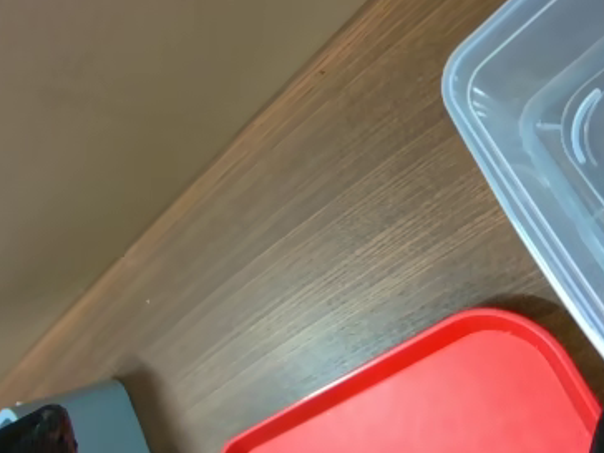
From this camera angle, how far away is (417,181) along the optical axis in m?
0.338

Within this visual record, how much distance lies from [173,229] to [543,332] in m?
0.328

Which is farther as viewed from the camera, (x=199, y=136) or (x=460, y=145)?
(x=199, y=136)

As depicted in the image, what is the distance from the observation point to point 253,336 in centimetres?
42.4

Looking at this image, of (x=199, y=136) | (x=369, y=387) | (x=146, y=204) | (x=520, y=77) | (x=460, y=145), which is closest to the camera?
(x=520, y=77)

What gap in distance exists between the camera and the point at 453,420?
315 mm

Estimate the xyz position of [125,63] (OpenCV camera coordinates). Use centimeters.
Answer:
(-10.4, -9.7, 32.7)

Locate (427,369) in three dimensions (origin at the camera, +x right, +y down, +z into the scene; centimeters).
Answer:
(7.8, 8.8, 32.7)

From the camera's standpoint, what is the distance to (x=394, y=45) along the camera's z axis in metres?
0.351

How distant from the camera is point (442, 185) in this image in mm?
327

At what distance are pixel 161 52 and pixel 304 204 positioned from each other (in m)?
0.140

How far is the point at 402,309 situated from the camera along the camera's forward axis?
1.123 ft

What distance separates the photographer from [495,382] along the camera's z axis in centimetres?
30.0

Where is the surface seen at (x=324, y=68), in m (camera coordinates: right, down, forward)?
(0.017, -0.113, 0.387)

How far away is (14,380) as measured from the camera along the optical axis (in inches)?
26.84

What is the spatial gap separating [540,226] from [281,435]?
0.279m

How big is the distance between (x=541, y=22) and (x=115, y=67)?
237 mm

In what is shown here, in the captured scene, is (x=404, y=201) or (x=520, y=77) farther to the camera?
(x=404, y=201)

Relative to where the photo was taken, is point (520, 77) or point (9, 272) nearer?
point (520, 77)

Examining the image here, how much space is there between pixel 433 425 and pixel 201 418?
0.219 metres

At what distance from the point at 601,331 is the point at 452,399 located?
0.154 meters

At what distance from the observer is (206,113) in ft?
1.317

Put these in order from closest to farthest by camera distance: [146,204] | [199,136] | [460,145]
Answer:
1. [460,145]
2. [199,136]
3. [146,204]
